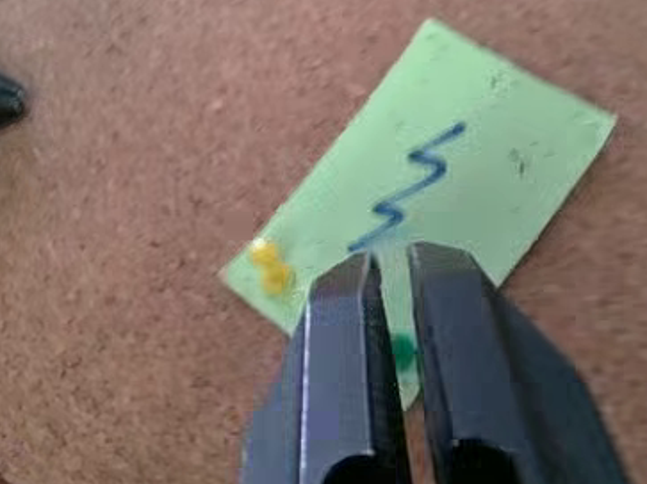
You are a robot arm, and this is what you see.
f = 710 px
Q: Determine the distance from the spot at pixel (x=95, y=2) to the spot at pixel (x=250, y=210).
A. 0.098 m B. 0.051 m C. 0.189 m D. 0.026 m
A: A
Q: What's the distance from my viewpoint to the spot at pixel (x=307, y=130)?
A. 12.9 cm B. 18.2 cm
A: B
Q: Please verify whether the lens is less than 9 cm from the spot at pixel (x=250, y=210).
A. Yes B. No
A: B
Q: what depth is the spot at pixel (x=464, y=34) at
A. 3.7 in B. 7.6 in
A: B
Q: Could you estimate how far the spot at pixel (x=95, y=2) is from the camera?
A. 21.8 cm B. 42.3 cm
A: A
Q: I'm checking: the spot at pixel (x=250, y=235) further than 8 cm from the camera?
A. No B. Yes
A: B
